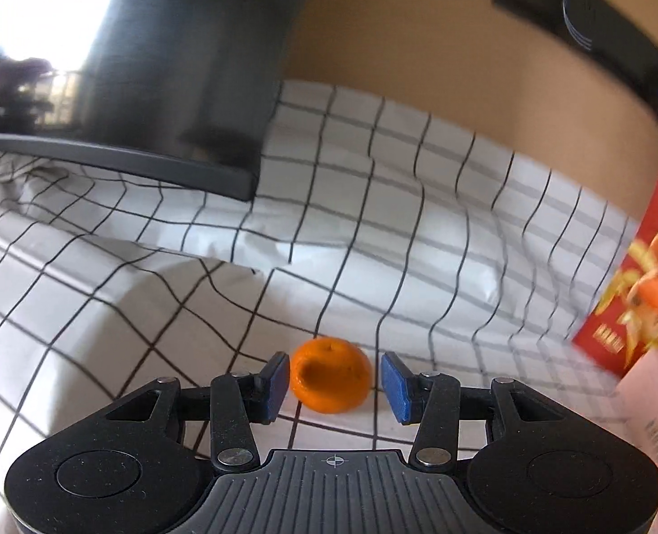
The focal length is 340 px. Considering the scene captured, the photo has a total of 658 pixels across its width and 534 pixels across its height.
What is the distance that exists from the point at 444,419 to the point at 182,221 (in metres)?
0.271

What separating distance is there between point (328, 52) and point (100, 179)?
0.257m

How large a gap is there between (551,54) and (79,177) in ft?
1.660

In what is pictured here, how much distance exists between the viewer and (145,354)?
157 millimetres

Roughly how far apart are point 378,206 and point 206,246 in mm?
147

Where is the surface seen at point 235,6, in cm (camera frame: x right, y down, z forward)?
(-5.4, -15.0, 14.5)

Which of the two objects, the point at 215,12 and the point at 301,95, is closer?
the point at 215,12

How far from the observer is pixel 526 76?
9.86 inches

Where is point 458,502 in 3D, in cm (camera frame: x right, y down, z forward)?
(2.2, 4.0, 4.4)

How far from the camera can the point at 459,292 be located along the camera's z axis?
268mm

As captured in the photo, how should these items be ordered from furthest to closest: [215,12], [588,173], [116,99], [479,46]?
[588,173] > [479,46] > [116,99] > [215,12]

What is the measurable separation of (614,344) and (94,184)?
1.969 ft

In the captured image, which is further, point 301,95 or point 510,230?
point 510,230

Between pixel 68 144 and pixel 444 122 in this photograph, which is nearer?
pixel 68 144

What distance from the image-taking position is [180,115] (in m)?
0.175

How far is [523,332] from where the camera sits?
294 mm

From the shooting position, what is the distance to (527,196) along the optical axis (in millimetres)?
305

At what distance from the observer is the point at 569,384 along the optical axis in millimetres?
255

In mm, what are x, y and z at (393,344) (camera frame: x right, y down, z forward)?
(51, 61, 257)

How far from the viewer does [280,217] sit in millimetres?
280

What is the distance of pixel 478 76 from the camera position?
0.262 metres

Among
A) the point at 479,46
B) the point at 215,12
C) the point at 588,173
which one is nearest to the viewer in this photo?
the point at 215,12

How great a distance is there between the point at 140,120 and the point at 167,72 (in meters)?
0.036
